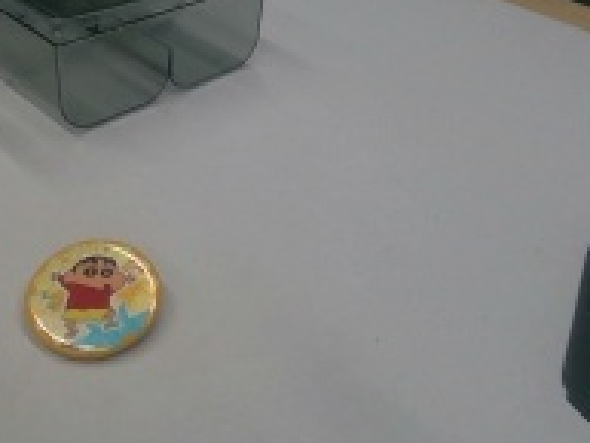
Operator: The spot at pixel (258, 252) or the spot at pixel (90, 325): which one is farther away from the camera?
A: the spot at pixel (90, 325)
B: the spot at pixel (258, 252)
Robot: B
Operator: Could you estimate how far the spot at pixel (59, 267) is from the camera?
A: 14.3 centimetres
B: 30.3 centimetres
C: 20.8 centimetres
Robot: C
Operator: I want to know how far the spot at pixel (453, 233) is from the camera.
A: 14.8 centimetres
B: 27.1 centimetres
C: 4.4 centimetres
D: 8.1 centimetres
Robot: B
